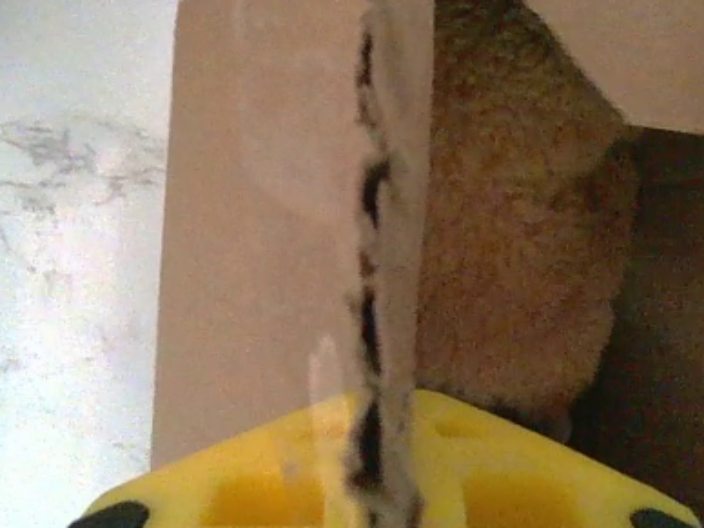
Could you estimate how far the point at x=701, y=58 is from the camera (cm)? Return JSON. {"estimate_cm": 13.4}
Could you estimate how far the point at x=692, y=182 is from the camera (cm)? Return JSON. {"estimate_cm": 20.8}
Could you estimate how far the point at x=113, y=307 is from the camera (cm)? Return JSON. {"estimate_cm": 31.3}
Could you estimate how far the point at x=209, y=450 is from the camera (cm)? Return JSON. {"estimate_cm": 7.7}
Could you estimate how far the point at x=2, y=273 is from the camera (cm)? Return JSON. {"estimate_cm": 31.2}
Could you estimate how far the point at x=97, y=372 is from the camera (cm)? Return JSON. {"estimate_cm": 30.8}
